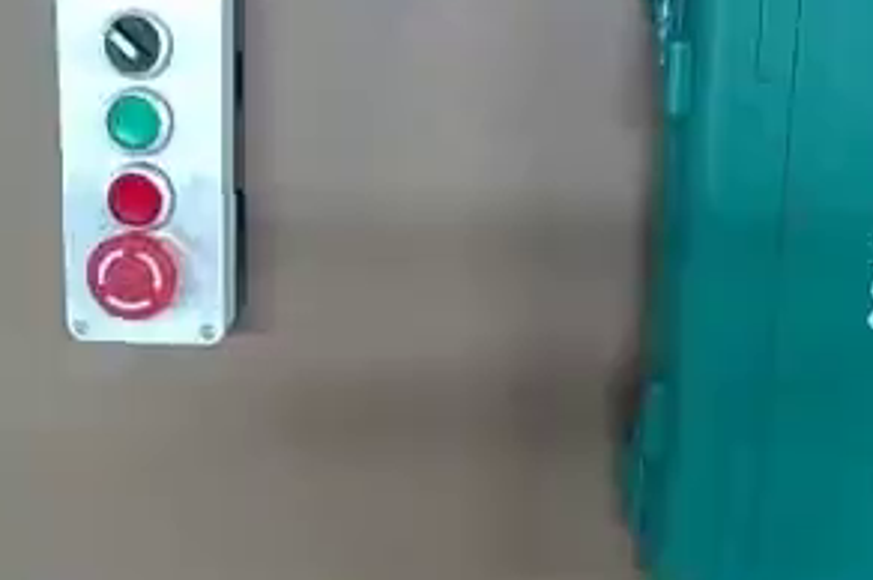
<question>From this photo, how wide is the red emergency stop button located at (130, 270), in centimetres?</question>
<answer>4</answer>
